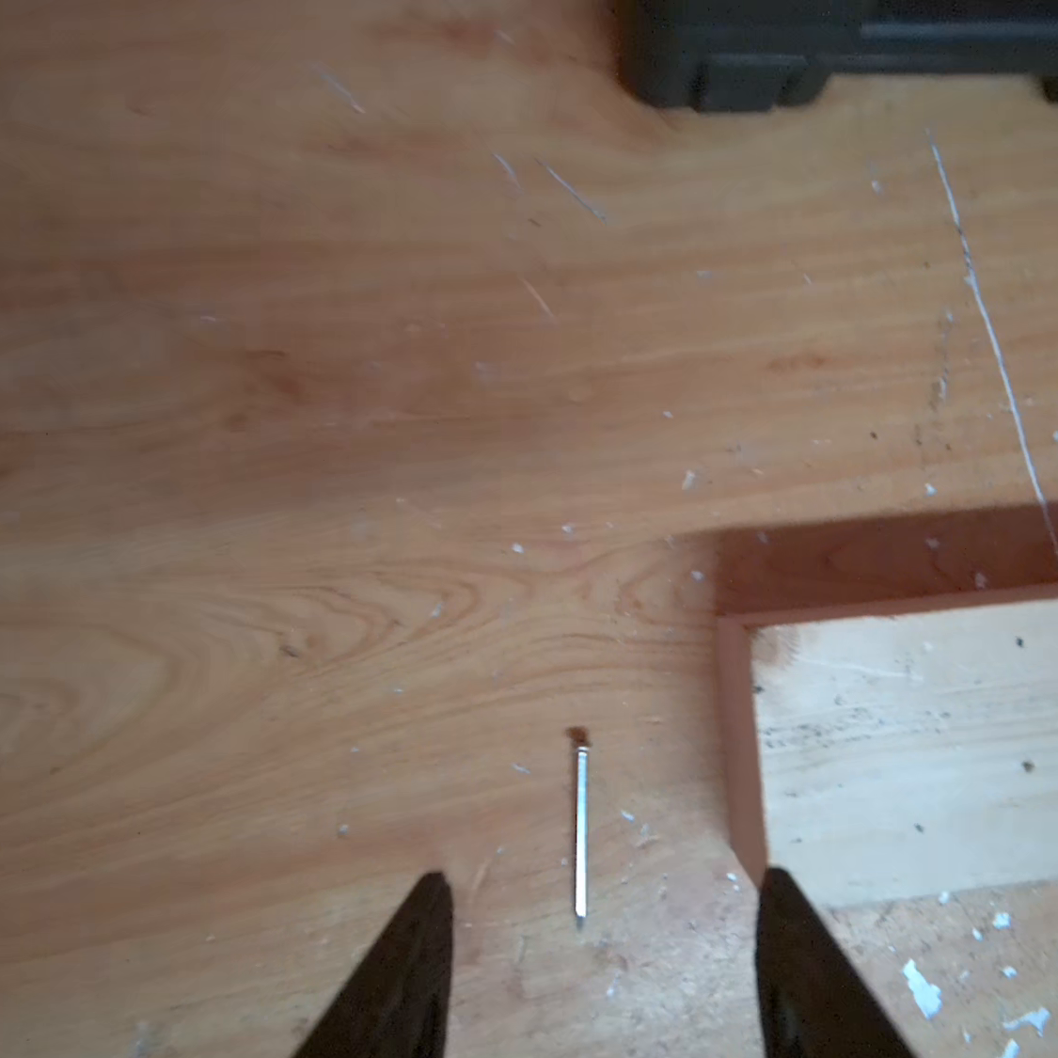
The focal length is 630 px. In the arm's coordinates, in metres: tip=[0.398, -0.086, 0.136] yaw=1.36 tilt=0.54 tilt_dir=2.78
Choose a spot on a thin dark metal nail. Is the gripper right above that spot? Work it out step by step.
Thin dark metal nail: at (581, 846)
Going straight down, the gripper lands at: (570, 727)
Gap right in the picture ≈ 0.003 m
Gap up in the picture ≈ -0.037 m
Picture right, in the arm's axes = (cos(yaw), sin(yaw)) = (cos(1.36), sin(1.36)) = (0.209, 0.978)
Picture up, in the arm's axes = (-sin(yaw), cos(yaw)) = (-0.978, 0.209)
Move = gap right × picture right + gap up × picture up = 0.003 × (0.209, 0.978) + (-0.037) × (-0.978, 0.209) = (0.037, -0.005) m
Target = tip + move = (0.398, -0.086) + (0.037, -0.005) = (0.435, -0.091) m
Length of the move = √(0.037² + (-0.005)²) = 0.037 m
Lined up (within 0.02 m)? 0.037 ≥ 0.02, so no
